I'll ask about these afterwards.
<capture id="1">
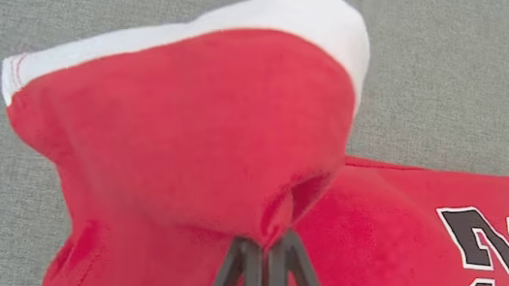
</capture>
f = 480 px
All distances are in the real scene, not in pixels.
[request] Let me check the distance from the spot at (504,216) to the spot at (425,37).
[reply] The straight-line distance between the spot at (504,216) and the spot at (425,37) is 14.6 cm.
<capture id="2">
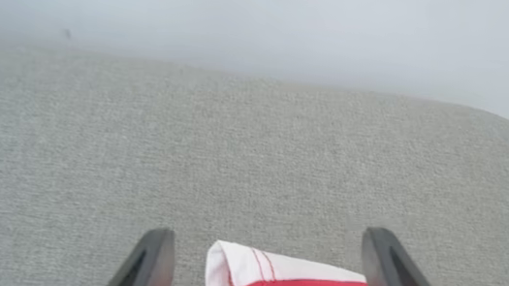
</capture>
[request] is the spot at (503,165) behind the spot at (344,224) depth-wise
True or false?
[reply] True
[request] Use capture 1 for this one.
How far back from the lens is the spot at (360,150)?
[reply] The picture puts the spot at (360,150) at a depth of 30.6 cm.
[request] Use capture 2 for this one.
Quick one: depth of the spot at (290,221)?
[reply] The depth of the spot at (290,221) is 27.9 cm.
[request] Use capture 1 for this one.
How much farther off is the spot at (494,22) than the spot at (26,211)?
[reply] Along the depth axis, the spot at (494,22) lies beyond the spot at (26,211) by 13.1 cm.
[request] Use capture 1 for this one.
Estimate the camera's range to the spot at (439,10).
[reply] Seen from the camera, the spot at (439,10) lies at a depth of 37.7 cm.
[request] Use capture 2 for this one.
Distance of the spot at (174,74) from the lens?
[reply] Along the camera's viewing axis, the spot at (174,74) is 36.8 cm out.
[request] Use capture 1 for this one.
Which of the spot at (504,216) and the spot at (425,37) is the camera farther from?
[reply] Of the spot at (504,216) and the spot at (425,37), the one with the larger depth is the spot at (425,37).
